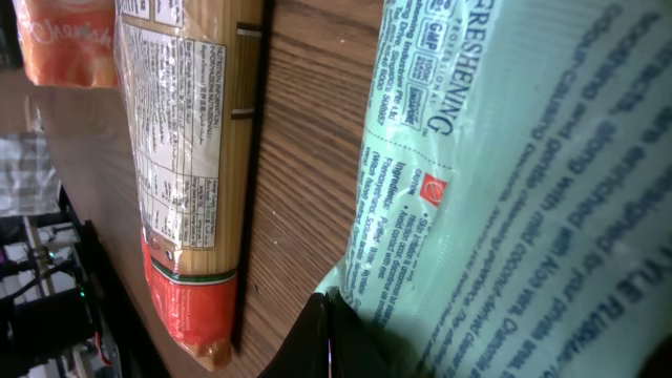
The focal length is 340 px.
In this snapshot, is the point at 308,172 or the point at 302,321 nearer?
the point at 302,321

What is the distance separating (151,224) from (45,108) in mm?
683

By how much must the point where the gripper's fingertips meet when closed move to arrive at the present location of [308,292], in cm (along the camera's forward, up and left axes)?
(3.7, -0.6, 0.9)

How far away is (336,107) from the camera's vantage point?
104 mm

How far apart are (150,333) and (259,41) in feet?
1.11

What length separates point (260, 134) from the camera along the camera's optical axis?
5.36 inches

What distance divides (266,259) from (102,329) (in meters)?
0.33

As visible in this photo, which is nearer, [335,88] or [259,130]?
[335,88]

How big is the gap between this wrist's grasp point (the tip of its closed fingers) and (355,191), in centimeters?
3.6

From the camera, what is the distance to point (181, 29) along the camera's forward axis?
0.11 meters

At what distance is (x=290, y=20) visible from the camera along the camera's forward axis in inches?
4.40

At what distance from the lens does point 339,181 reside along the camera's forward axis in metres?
0.11

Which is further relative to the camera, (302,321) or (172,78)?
(172,78)

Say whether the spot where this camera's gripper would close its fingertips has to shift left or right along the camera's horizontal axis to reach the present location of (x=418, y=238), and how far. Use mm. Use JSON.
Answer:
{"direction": "right", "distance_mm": 18}

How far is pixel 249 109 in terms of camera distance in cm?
12.6

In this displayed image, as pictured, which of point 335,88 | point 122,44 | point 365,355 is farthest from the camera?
point 122,44

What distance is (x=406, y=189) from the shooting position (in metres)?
0.07

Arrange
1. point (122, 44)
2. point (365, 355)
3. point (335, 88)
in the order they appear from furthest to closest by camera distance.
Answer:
point (122, 44), point (335, 88), point (365, 355)

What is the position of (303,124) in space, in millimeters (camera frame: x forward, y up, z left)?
(116, 21, 10)

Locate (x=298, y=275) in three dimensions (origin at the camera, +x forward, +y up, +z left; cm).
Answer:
(13.5, -3.5, 1.4)

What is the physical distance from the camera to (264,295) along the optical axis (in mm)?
158

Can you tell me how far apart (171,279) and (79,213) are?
53.9 centimetres

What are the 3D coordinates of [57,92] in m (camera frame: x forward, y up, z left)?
(0.495, 0.139, 0.405)

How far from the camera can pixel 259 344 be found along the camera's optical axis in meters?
0.17

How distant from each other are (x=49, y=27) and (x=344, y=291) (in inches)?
9.60

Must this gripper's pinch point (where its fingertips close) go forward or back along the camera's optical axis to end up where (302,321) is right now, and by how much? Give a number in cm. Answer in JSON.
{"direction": "back", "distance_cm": 2.0}
